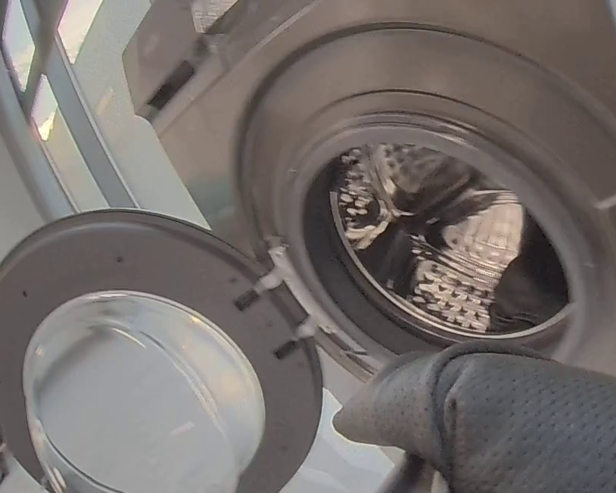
(1) Please report the distance between the lens and the surface at (147,332).
A. 32 inches
B. 9 inches
C. 17 inches
Solution: C
(2) What depth does the camera see the surface at (396,115) at?
A. 11 inches
B. 21 inches
Solution: A
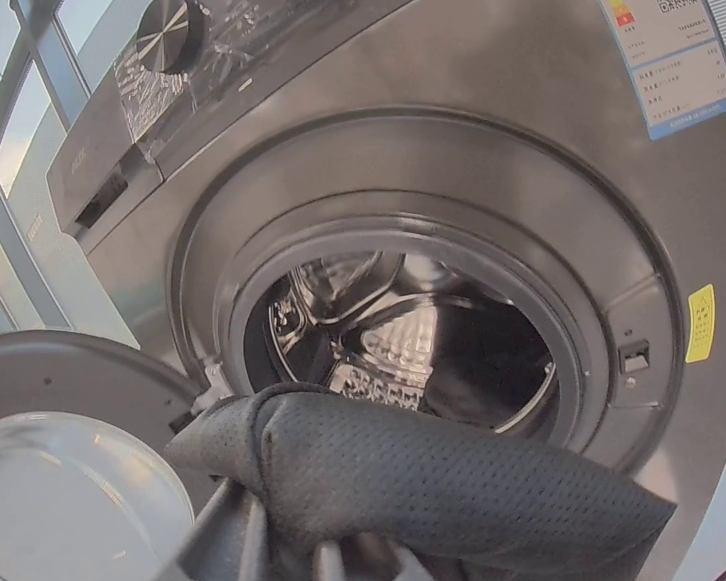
(3) Please report the distance between the lens and the surface at (141,294).
A. 25 inches
B. 13 inches
Solution: B
(4) What depth does the camera see the surface at (358,230) at?
A. 9 inches
B. 5 inches
C. 6 inches
D. 13 inches
Solution: A
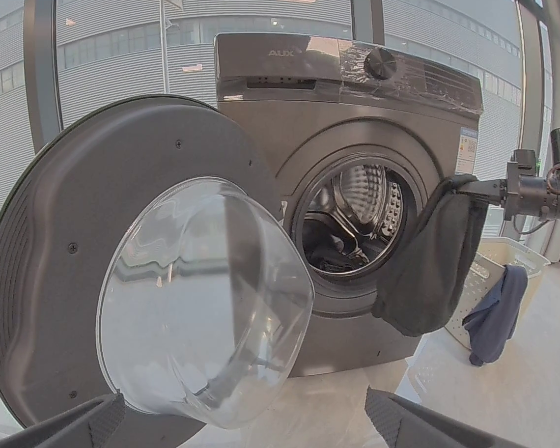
(5) Please report the distance between the lens and the surface at (42,229).
A. 5 inches
B. 48 inches
C. 10 inches
D. 22 inches
Solution: A
(6) What depth does the camera see the surface at (23,158) at?
A. 31 inches
B. 66 inches
Solution: A
